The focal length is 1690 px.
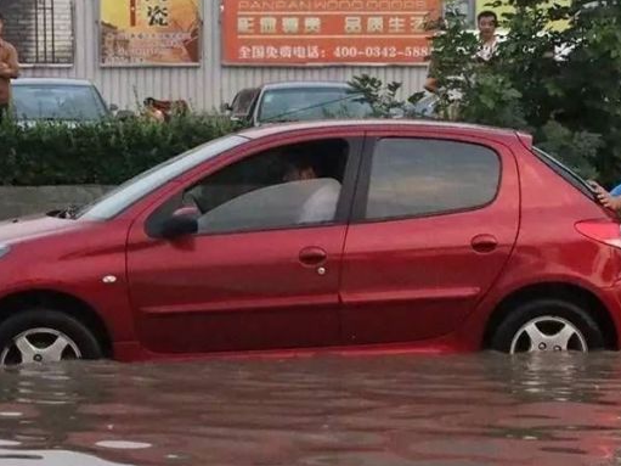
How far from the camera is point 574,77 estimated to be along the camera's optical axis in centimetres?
1332

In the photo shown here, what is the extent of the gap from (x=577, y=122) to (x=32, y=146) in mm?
5339

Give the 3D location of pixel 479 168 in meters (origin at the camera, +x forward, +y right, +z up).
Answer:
(8.39, 0.83, 0.32)

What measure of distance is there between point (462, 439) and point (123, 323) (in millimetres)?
2110

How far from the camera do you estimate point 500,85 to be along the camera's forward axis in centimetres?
1281

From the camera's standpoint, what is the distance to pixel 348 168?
8.24 metres

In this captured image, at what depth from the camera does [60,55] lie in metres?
27.1

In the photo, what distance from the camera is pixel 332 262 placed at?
316 inches

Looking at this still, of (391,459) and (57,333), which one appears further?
(57,333)

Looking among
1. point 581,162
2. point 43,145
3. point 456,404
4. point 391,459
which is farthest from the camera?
point 43,145

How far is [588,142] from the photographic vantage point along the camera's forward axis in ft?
42.4

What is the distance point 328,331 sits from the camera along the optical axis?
8107 mm

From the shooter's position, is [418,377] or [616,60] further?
[616,60]

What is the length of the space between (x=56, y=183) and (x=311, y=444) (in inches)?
401

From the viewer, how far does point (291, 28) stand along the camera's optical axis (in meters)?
27.5

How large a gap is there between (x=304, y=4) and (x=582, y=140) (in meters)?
15.1

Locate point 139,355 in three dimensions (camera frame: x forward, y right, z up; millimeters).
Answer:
(7984, -810, -581)

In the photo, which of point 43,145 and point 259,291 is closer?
point 259,291

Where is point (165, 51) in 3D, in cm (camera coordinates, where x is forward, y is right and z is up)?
(2741, -235, 294)

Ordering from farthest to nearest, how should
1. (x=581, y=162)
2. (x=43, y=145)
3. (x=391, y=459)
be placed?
(x=43, y=145), (x=581, y=162), (x=391, y=459)

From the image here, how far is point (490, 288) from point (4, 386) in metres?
2.40

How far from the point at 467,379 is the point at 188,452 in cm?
203

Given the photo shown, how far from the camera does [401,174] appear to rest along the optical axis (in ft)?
27.2
